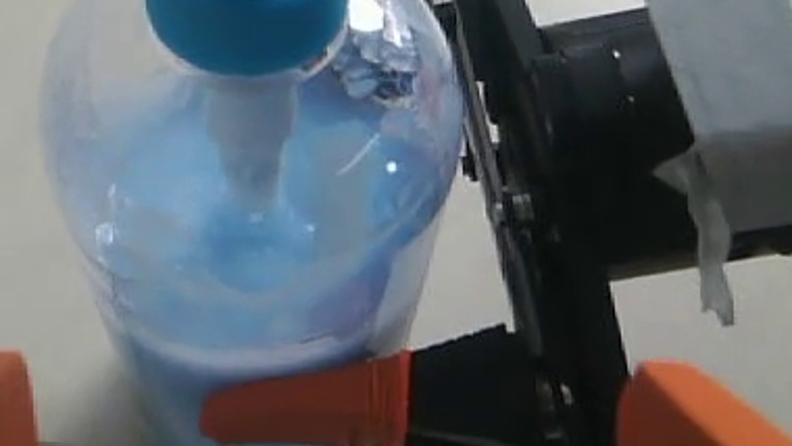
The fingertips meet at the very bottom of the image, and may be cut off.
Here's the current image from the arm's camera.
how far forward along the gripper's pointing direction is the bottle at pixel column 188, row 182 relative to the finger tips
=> 5.0 cm
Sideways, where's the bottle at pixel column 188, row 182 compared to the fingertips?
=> Left by 2.4 cm
